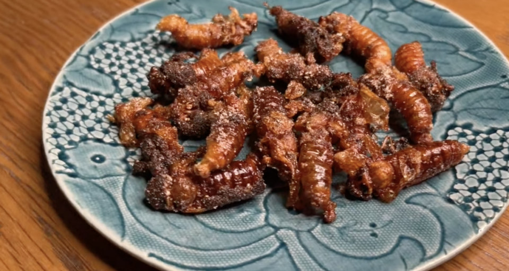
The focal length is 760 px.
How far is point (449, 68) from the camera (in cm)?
31.0
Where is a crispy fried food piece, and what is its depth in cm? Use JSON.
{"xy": [319, 156], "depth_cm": 25.5}
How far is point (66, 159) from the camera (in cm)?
25.7
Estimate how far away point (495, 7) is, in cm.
36.4
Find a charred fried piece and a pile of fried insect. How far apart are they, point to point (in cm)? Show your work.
Charred fried piece: pixel (397, 168), depth ≈ 25.7 cm
Pile of fried insect: pixel (287, 117), depth ≈ 26.9 cm
Difference across the image ≈ 4.1 cm
Depth difference = 26.9 - 25.7 = 1.2 cm
Distance = √(difference across the image² + depth difference²) = √(4.1² + 1.2²) = 4.3 cm
